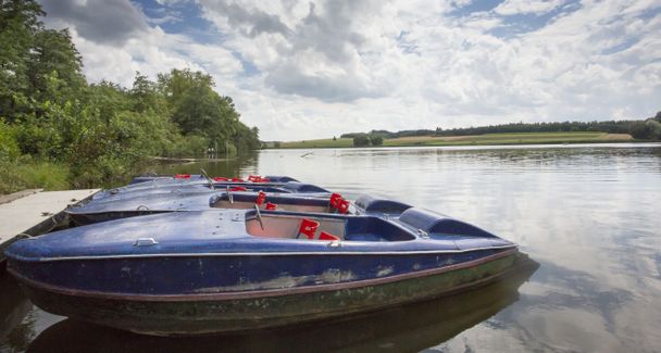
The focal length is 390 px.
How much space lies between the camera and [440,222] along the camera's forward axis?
6.62 meters

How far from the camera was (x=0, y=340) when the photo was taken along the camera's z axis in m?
4.67

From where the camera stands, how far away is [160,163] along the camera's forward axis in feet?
131

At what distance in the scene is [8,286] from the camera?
20.9 ft

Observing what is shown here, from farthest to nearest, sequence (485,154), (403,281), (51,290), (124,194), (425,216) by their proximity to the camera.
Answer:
(485,154) > (124,194) > (425,216) > (403,281) > (51,290)

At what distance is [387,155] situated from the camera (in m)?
59.5

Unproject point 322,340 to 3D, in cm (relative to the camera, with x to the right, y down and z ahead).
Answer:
(-10, 199, 479)

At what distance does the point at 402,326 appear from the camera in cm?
520

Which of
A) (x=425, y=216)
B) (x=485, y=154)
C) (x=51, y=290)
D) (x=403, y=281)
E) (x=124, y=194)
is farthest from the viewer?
(x=485, y=154)

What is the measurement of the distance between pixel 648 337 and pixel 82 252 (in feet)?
22.1

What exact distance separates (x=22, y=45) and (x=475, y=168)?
1324 inches

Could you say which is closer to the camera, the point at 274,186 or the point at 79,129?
the point at 274,186

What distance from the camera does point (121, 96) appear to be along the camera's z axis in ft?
165

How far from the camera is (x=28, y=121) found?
19.3 m

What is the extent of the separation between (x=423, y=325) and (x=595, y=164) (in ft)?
102

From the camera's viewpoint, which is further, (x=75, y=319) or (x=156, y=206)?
(x=156, y=206)

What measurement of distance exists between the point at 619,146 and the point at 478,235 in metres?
81.2

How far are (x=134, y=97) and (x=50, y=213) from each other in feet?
180

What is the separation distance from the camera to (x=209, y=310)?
4.55 meters

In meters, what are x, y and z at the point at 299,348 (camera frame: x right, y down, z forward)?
(-0.36, 2.00, 4.60)

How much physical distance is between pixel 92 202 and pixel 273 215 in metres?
5.15

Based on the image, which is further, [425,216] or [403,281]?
[425,216]

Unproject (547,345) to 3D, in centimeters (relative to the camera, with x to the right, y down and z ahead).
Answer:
(260, 203, 473)
